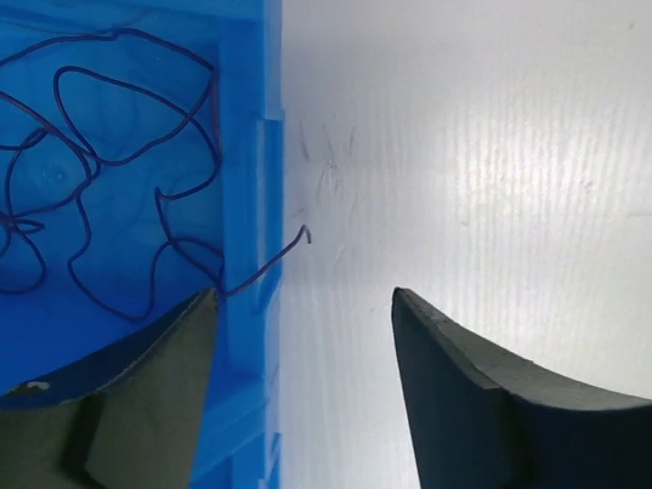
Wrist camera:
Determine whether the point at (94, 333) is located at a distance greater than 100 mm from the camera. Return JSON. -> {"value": true}
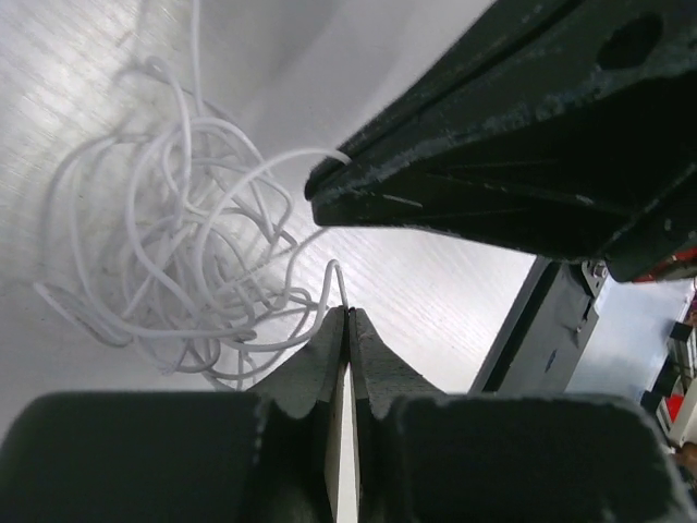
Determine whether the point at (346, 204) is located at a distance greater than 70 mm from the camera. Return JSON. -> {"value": true}
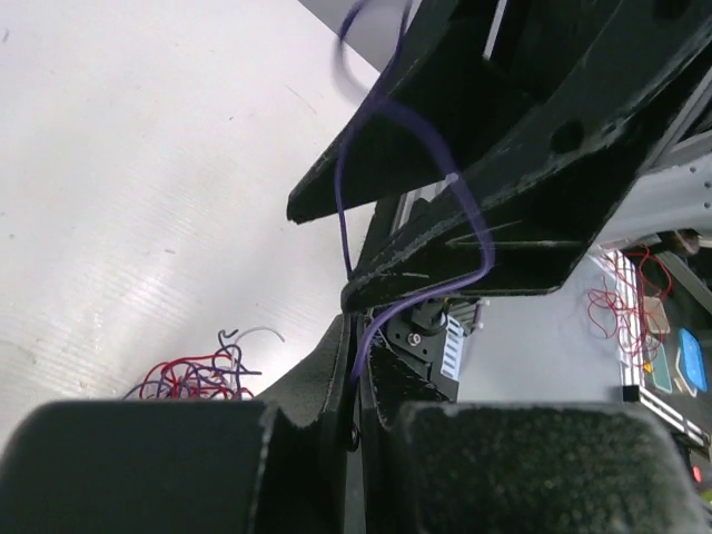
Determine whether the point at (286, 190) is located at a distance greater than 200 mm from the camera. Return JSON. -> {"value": true}
